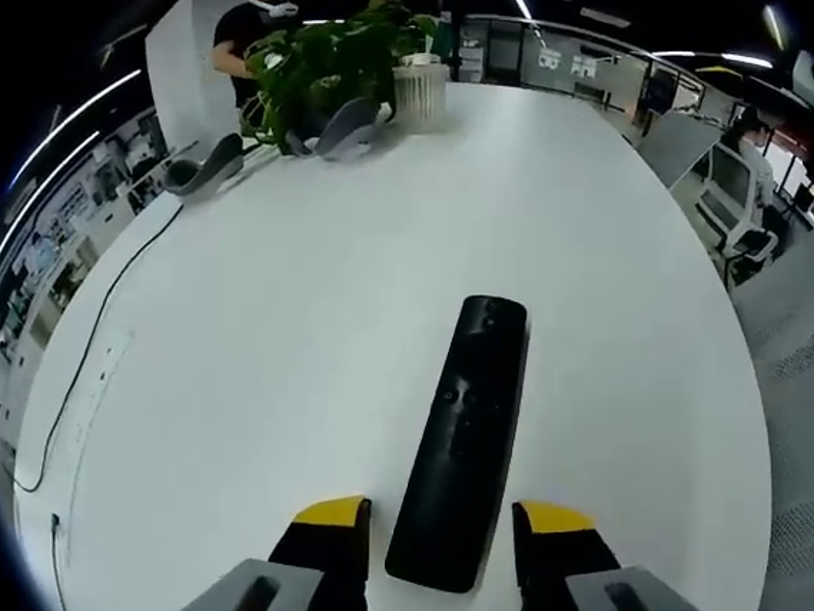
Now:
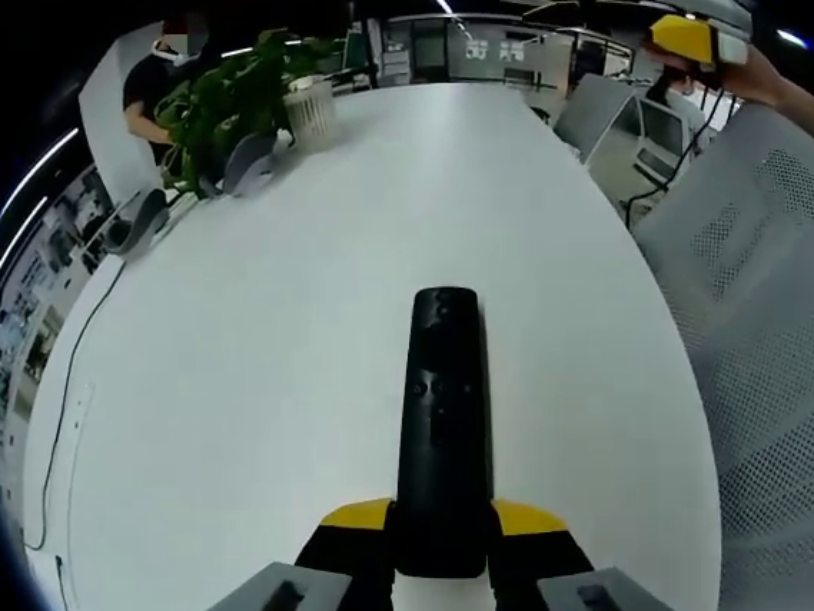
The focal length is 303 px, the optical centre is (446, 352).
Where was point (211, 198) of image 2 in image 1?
[296, 155]
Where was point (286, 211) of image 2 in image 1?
[400, 189]
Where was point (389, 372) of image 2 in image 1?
[555, 404]
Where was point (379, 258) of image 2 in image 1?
[528, 272]
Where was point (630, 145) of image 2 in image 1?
[696, 185]
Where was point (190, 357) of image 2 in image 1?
[282, 334]
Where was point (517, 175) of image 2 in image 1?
[635, 212]
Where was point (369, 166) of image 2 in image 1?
[488, 164]
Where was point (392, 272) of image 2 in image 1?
[544, 292]
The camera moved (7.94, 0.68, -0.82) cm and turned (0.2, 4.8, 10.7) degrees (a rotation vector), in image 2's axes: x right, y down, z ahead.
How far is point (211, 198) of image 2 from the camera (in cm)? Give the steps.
Same point in image 1: (296, 155)
Lens distortion: too large to triangulate
Depth ≈ 34.7 cm
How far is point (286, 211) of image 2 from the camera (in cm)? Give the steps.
Same point in image 1: (400, 189)
Lens distortion: too large to triangulate
Depth ≈ 27.7 cm
